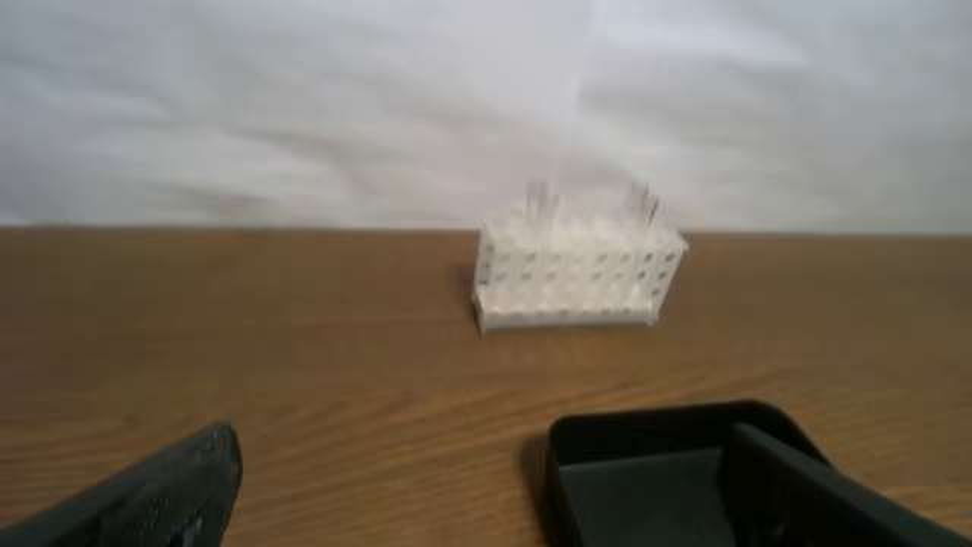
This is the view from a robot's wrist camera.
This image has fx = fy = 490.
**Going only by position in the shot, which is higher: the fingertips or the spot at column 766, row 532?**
In the shot, the fingertips appear higher than the spot at column 766, row 532.

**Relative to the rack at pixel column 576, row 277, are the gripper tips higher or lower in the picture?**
The gripper tips are lower in the picture.

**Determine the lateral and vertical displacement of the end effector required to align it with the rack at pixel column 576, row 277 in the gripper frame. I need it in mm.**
It's 69mm to the right and 126mm down in the gripper's frame.

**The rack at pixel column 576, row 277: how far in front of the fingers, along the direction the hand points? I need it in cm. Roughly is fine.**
The rack at pixel column 576, row 277: 33cm.

